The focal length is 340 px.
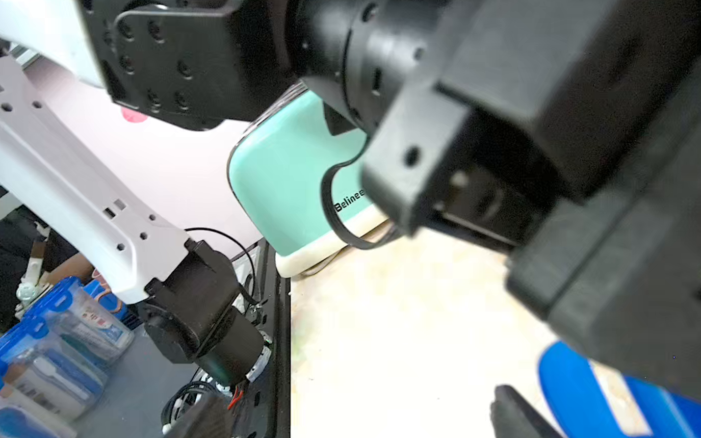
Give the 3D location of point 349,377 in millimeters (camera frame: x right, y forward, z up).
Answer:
(-1, 319, -136)

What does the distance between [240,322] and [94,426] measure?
33.1 cm

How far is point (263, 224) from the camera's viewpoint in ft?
1.50

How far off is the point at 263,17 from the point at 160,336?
11.21 inches

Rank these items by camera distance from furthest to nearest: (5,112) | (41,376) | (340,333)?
(41,376)
(340,333)
(5,112)

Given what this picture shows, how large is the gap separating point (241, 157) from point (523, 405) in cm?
40.1

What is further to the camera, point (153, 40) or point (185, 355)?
point (185, 355)

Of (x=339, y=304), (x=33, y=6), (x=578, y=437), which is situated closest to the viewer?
(x=578, y=437)

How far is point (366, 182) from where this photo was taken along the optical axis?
60mm

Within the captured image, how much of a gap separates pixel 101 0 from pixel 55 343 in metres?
0.59

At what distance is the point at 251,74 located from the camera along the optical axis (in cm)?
12.5

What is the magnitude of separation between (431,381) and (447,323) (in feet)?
0.17

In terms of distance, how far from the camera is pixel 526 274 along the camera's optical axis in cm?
6.2

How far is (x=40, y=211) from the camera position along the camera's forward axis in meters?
0.27

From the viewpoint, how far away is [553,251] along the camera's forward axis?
0.195 ft

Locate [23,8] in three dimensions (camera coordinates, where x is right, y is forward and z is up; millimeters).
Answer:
(-150, 159, 90)

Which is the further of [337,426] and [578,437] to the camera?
[337,426]

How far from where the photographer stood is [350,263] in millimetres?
455

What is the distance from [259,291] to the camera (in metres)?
0.52

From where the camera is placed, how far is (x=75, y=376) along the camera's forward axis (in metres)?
0.54

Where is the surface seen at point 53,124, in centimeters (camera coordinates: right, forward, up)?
(-22.9, 27.0, 6.8)

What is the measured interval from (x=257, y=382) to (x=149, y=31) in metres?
0.33

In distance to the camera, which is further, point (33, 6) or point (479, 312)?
point (479, 312)
